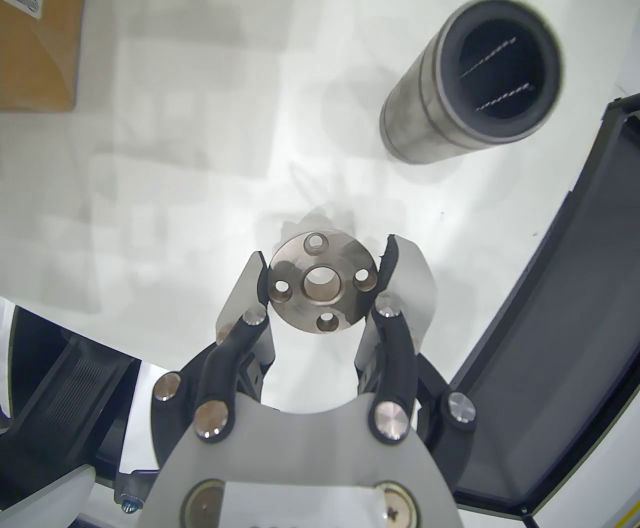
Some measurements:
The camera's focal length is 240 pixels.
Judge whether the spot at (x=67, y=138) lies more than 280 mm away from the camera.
no
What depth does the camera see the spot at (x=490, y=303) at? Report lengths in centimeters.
Estimated at 17.0 cm.
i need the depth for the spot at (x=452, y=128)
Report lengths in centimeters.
About 8.4 cm.
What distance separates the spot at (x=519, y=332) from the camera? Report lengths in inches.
About 15.1 in.
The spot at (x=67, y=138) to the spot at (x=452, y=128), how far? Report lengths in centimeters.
22.9 cm
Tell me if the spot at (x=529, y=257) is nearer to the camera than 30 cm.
yes
